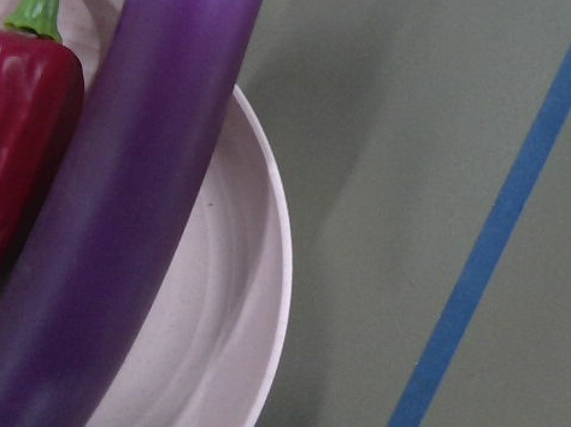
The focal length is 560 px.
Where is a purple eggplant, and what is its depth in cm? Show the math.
Position in the image: (71, 309)
Edge pixels: (79, 127), (201, 181)
Size in the image = sqrt((201 - 79)^2 + (181 - 127)^2) = 133 px
Real size: about 3.6 cm
Depth = focal length * real size / size in the image = 560 * 3.6 / 133 = 15.2 cm
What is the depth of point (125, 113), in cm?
14.6
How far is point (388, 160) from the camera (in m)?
0.206
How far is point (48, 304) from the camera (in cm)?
14.7
